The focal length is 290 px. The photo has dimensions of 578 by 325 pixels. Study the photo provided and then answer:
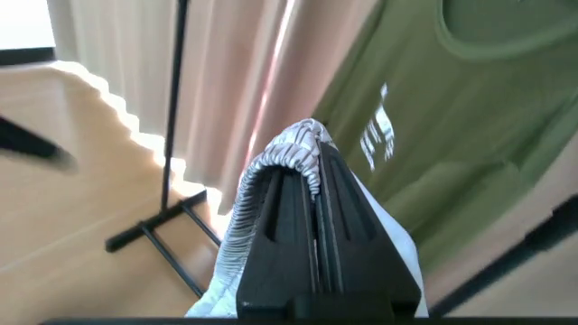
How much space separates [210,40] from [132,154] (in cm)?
72.0

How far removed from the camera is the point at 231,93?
0.76m

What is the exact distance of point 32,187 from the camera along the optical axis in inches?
39.10

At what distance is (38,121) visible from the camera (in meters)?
1.19

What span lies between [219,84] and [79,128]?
841 mm

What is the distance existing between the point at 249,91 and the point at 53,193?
2.659ft

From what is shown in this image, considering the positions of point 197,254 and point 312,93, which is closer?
point 312,93

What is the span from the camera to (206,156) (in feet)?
3.09

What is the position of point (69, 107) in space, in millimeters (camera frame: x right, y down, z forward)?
(-962, -246, 1284)

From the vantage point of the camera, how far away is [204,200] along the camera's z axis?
107.8 centimetres

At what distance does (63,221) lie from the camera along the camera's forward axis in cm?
94.7

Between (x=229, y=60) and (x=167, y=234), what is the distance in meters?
0.63

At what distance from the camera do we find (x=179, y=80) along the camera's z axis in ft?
2.83

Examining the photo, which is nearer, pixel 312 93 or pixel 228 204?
pixel 312 93

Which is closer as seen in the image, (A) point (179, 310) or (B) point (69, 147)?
(A) point (179, 310)

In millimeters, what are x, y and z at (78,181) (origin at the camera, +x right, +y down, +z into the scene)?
(-762, 65, 1058)

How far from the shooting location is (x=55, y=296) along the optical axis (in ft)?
2.56

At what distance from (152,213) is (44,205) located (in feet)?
1.12

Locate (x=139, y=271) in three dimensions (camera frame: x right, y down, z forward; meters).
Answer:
(-0.449, 0.331, 0.887)

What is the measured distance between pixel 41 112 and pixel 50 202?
0.49 m

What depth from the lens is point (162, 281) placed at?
883 mm
